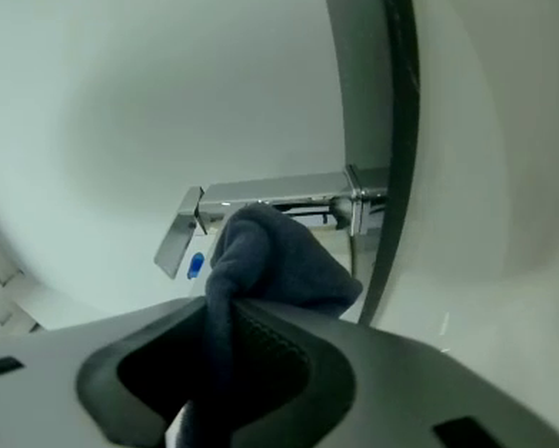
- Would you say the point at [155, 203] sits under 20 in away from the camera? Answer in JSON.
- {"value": true}
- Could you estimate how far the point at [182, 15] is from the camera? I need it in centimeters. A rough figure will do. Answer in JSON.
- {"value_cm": 14}
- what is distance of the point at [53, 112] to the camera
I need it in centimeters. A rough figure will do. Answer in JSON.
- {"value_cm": 20}
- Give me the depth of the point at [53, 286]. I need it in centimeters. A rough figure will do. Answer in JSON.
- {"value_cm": 75}
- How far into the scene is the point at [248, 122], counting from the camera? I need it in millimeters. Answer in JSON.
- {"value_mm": 221}
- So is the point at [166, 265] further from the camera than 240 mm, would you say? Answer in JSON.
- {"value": false}
